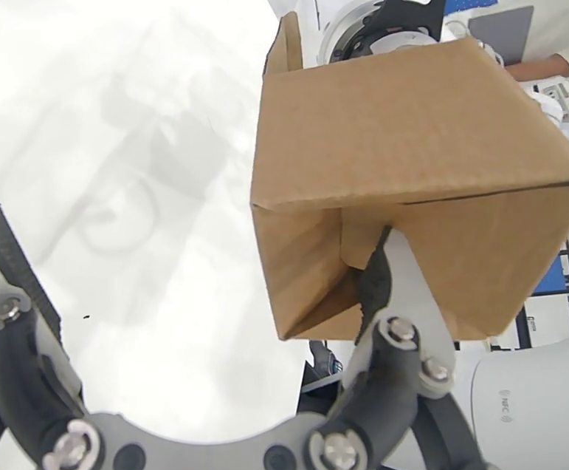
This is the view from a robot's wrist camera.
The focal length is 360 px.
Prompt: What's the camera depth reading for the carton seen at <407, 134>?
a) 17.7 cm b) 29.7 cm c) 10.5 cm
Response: c

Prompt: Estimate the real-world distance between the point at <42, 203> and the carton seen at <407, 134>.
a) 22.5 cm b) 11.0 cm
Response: a

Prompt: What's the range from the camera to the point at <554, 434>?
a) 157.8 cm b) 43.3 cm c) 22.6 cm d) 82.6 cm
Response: b

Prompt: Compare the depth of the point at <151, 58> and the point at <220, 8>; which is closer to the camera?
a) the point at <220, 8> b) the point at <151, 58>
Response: b

